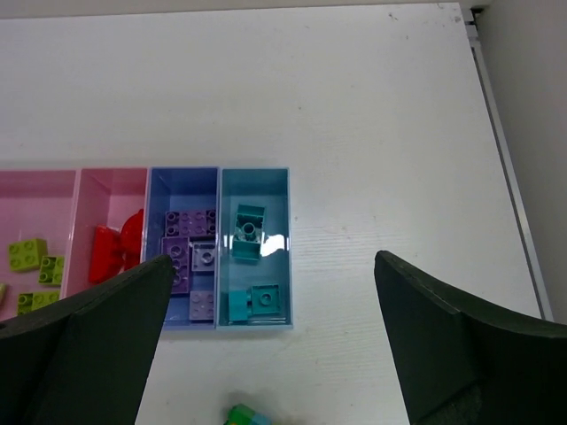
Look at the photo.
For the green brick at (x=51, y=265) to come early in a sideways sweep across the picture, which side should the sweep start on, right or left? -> left
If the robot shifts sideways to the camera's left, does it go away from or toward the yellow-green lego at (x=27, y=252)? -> toward
